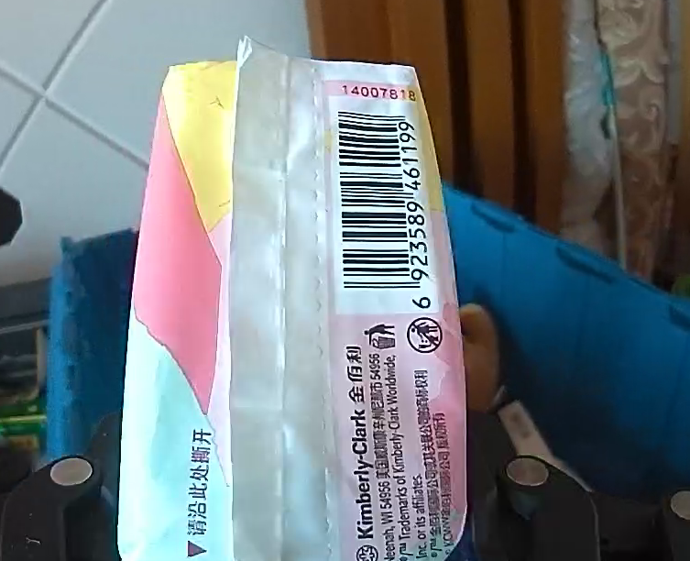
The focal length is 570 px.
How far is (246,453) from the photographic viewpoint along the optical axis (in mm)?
78

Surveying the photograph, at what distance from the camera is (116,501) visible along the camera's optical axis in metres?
0.079

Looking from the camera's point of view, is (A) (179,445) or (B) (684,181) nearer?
(A) (179,445)

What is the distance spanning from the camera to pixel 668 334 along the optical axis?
342mm

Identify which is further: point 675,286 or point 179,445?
point 675,286

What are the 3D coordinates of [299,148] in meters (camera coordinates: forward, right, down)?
(0.095, -0.008, -0.023)

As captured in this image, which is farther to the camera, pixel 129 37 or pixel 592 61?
pixel 592 61

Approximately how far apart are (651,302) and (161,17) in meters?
0.761

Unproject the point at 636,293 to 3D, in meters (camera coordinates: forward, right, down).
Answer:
(0.364, 0.207, 0.014)

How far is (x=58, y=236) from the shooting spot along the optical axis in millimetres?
821

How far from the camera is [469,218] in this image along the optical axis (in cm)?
53.1

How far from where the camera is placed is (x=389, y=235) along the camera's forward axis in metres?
0.093

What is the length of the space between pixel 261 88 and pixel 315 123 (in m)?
0.012

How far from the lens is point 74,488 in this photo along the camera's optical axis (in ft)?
0.244

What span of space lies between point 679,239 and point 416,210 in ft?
4.904

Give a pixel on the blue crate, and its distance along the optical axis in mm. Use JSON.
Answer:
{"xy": [632, 323], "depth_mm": 371}

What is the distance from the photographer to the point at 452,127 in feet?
2.959

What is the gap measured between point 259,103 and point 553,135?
1040 millimetres
